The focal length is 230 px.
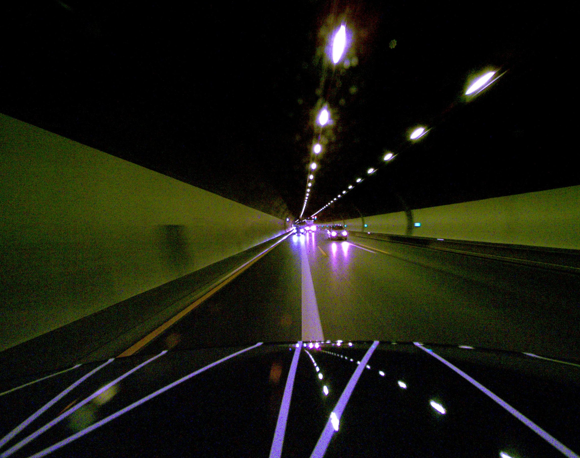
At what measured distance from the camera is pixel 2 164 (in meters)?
3.16

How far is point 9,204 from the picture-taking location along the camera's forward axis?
3.28m

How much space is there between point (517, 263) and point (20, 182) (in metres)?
12.4

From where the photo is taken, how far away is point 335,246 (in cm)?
1804

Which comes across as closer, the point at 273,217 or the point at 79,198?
the point at 79,198

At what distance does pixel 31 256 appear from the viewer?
3.50 meters

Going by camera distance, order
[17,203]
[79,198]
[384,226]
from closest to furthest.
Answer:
[17,203], [79,198], [384,226]

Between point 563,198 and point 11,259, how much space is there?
18465 mm

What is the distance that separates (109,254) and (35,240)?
51.2 inches

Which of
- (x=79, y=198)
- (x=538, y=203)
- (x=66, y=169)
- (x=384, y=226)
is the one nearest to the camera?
(x=66, y=169)

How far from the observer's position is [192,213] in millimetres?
8349

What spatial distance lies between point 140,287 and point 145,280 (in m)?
0.27

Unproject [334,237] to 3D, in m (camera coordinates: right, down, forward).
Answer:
(4.92, 0.87, 24.51)

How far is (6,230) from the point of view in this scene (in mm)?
3242

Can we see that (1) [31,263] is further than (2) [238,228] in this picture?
No

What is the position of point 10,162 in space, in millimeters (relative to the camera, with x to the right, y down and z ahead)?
(-3755, -900, 3232)

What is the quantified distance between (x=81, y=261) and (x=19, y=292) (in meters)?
0.98

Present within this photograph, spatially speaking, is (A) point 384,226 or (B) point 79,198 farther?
(A) point 384,226

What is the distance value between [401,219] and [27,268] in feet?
101

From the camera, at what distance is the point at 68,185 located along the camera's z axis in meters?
4.04

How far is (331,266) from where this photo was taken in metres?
9.36

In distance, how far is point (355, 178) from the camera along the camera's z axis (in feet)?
93.7

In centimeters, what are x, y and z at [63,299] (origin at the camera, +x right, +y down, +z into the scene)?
(-359, 112, 378)
